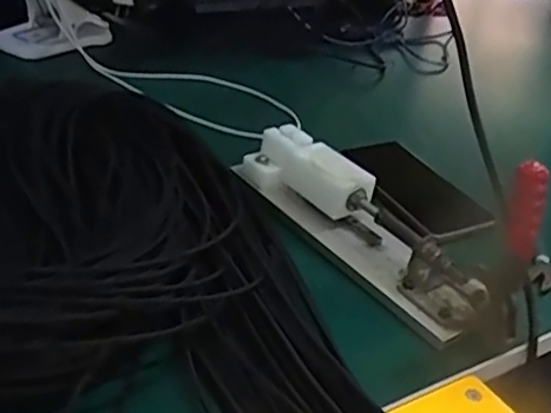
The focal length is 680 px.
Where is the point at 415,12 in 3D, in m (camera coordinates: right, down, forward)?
(0.245, -0.339, 1.194)

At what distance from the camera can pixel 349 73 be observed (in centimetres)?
100.6

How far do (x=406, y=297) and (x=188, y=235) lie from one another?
0.169m

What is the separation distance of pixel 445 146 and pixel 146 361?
0.888m

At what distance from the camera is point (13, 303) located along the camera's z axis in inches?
14.13

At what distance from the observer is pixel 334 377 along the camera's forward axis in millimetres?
426

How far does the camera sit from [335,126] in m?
1.045

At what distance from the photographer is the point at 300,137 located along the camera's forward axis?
0.604 meters

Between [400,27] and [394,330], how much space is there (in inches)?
30.07

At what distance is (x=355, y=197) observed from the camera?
0.554m

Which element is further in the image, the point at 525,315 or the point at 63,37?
the point at 63,37

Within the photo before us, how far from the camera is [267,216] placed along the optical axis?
23.19 inches

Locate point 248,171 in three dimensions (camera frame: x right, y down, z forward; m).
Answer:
(-0.025, -0.032, 0.616)

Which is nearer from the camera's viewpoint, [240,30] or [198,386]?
[198,386]

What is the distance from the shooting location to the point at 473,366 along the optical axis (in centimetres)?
46.3

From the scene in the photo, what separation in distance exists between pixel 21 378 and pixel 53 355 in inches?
0.77

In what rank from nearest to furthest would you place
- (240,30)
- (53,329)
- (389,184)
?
(53,329), (389,184), (240,30)

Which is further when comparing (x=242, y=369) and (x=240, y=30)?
(x=240, y=30)

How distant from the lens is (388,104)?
3.562ft

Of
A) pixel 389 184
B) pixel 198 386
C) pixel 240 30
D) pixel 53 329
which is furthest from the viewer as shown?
pixel 240 30

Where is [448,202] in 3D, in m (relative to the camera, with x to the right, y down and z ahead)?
(0.197, -0.005, 0.779)

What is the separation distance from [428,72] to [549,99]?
771 mm

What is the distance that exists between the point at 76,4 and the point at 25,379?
0.654m
